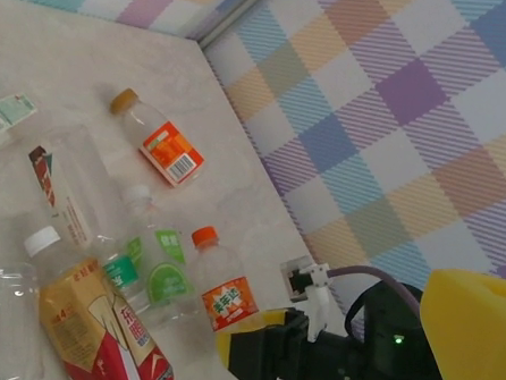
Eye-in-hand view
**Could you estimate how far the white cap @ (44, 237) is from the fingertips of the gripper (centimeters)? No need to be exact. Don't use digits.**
Thirty-five centimetres

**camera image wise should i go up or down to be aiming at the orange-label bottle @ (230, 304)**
Down

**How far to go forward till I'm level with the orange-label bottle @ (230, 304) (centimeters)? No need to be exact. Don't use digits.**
Twenty-eight centimetres

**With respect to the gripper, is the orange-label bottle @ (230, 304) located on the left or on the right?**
Right

